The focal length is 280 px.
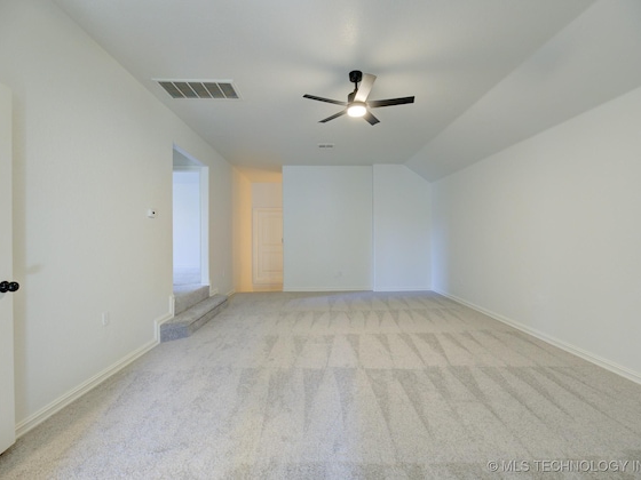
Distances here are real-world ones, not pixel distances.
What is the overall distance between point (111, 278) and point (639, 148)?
14.6 ft

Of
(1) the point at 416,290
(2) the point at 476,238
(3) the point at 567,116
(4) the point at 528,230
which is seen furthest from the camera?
(1) the point at 416,290

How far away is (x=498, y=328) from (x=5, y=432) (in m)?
4.39

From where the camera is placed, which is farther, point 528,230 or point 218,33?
point 528,230

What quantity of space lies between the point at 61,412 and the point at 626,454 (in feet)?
11.2

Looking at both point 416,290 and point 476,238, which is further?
point 416,290

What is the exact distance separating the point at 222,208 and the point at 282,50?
353cm

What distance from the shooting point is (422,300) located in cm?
506

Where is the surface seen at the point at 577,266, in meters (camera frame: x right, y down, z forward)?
(2.53, 0.26, 2.69)

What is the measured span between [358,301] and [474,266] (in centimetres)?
201

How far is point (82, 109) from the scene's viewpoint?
217 cm

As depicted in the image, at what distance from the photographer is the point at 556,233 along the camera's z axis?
2931 mm

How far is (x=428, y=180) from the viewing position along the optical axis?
19.4 ft

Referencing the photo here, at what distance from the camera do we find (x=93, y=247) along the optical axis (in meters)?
2.26

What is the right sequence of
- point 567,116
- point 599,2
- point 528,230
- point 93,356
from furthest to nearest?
point 528,230, point 567,116, point 93,356, point 599,2

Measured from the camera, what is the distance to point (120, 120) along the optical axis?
2588 millimetres

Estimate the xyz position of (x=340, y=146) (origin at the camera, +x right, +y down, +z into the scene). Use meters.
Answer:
(0.35, -1.62, 4.84)

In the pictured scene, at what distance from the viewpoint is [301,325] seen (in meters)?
3.72

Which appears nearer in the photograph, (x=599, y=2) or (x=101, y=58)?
(x=599, y=2)

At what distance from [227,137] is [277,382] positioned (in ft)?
11.8

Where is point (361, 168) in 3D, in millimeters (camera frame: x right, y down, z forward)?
(907, -1588, 6177)

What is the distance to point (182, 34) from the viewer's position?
85.3 inches

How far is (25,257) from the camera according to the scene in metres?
1.74
